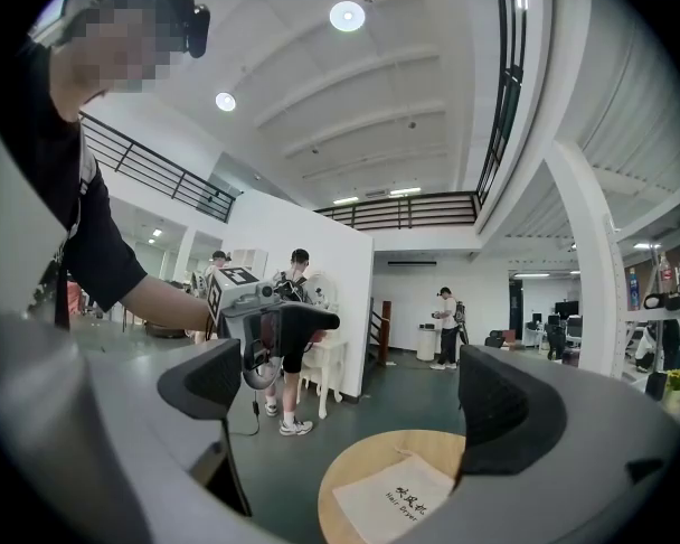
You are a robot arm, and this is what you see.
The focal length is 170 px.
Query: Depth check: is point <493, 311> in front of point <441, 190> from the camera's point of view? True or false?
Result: True
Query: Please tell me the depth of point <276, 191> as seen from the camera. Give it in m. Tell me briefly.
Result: Looks like 5.64 metres.
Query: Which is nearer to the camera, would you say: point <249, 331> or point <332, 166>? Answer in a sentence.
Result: Point <249, 331> is nearer.
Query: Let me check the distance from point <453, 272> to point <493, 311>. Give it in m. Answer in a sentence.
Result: My estimate is 1.41 metres.
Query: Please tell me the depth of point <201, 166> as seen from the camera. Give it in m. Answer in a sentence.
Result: Its depth is about 3.19 metres.
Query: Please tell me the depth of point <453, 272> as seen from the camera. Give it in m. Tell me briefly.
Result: 3.80 metres or so.
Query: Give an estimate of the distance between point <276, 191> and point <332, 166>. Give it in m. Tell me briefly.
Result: Best guess: 2.25 metres.
